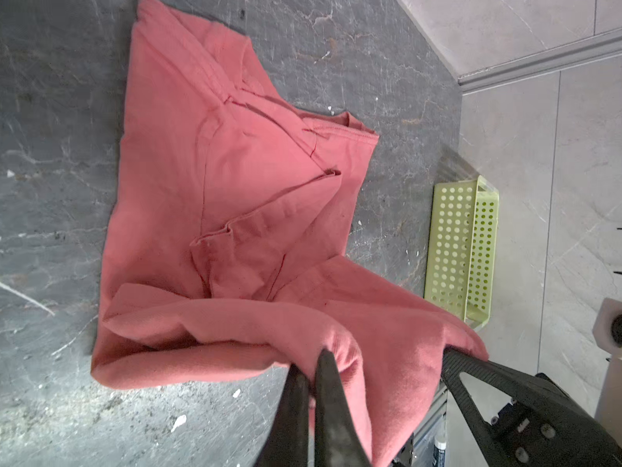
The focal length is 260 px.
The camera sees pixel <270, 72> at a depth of 262 mm.
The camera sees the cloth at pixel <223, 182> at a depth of 233 mm.
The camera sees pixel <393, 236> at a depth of 450 mm.
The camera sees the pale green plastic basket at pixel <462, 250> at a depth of 500 mm.
